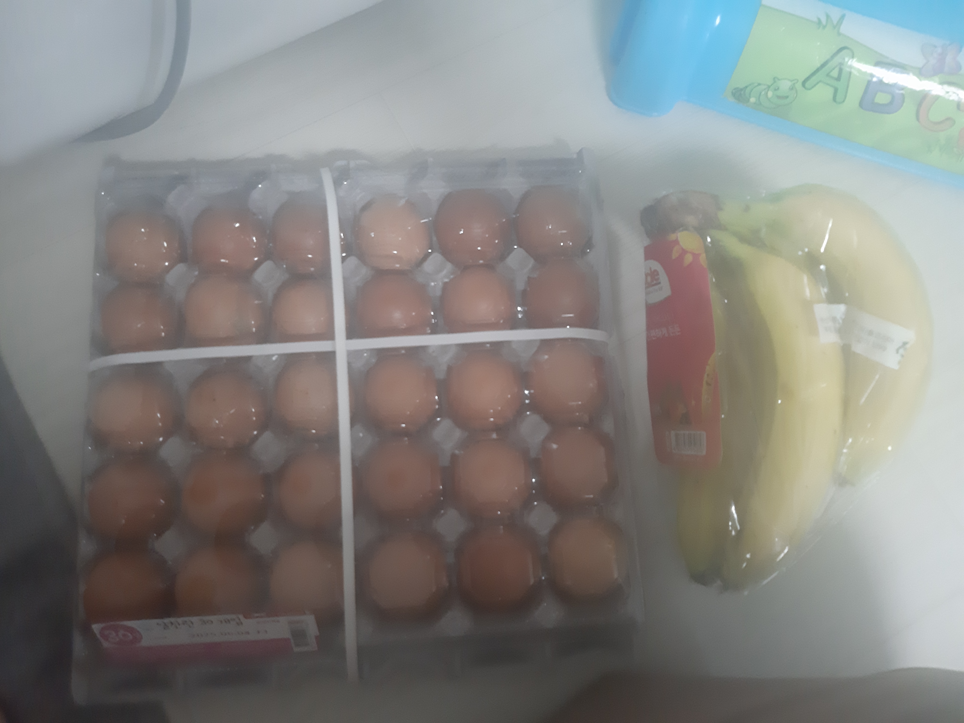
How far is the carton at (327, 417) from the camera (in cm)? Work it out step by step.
Edge pixels: (87, 428), (624, 428)
Physical size: about 29.8 cm
Apparent size = 624 - 87 = 537 px
Focal length: about 750 px
Depth = focal length * physical size / apparent size = 750 * 29.8 / 537 = 41.6 cm
